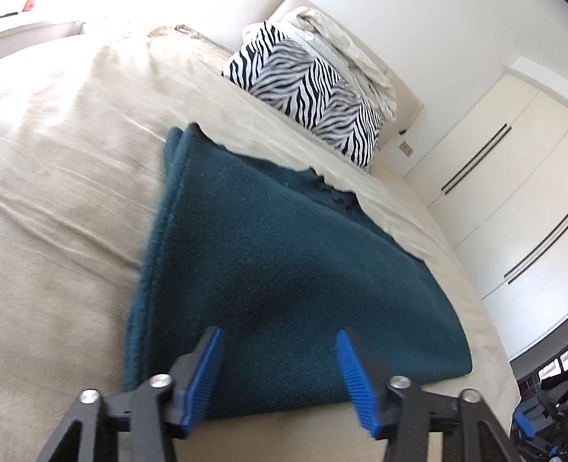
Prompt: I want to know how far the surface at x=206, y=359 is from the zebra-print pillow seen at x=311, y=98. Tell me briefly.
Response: About 81.8 cm, straight-line.

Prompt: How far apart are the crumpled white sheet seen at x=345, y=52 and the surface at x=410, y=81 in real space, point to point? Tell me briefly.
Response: Approximately 141.9 cm.

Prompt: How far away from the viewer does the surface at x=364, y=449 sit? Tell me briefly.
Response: It's about 12.9 cm away.

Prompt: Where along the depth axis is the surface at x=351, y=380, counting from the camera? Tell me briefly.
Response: Its depth is about 8.3 cm.

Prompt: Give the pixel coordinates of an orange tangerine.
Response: This photo doesn't show any orange tangerine.

